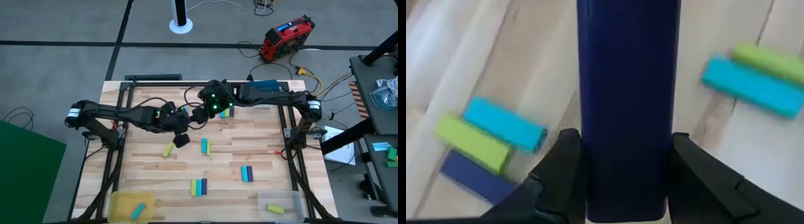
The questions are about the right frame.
what depth is the surface at (x=664, y=17) at
(A) 4.1 cm (B) 8.0 cm (C) 15.3 cm
(B)
Depth estimate for the dark purple block at (x=625, y=73), please.
(A) 27.4 cm (B) 18.5 cm (C) 12.5 cm (D) 8.4 cm
(D)
What's the depth of the surface at (x=630, y=45) in this frame?
(A) 8.2 cm (B) 14.5 cm (C) 4.6 cm (D) 2.6 cm
(A)
Let me know the depth of the surface at (x=492, y=177).
(A) 30.7 cm (B) 18.4 cm (C) 51.2 cm
(A)
I'd like to know which is nearer the camera: the surface at (x=608, y=172) or the surface at (x=773, y=116).
(A) the surface at (x=773, y=116) (B) the surface at (x=608, y=172)
(B)
Is the surface at (x=721, y=194) or the surface at (x=674, y=174) the nearer one?
(A) the surface at (x=674, y=174) (B) the surface at (x=721, y=194)
(B)
